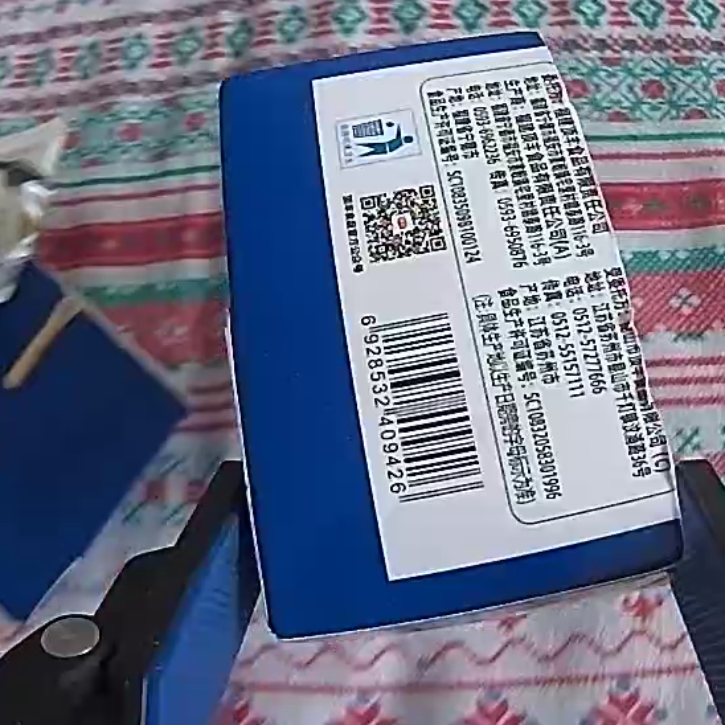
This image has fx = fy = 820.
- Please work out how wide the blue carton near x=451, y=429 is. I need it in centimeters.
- 5cm.
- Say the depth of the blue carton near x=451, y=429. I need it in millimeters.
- 103mm.
